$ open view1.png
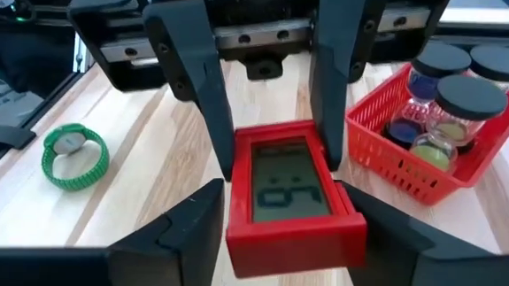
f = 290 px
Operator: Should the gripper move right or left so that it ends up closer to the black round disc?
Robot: right
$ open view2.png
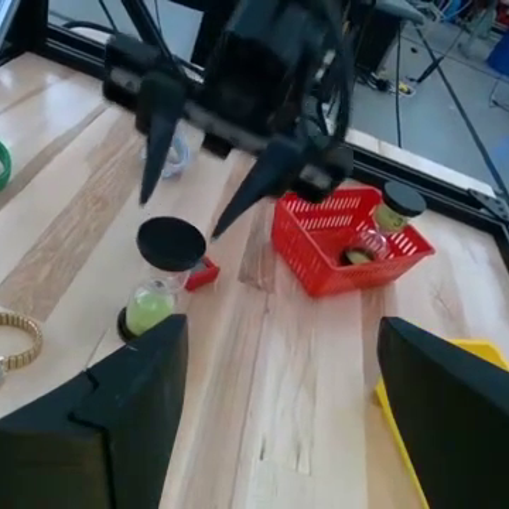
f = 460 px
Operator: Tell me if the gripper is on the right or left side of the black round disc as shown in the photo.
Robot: right
